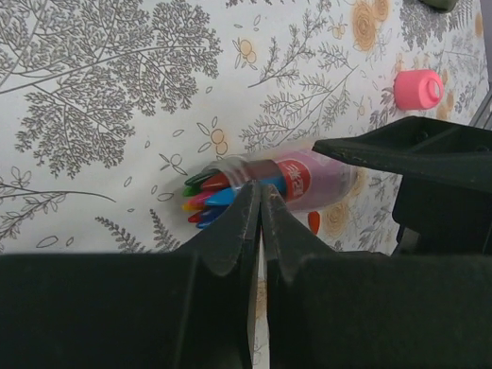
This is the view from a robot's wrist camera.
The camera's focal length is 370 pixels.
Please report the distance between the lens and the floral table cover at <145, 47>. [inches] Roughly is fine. 7
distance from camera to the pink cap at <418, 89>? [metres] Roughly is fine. 0.37
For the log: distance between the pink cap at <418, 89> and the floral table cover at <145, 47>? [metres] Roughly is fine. 0.28
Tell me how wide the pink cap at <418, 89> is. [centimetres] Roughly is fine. 5
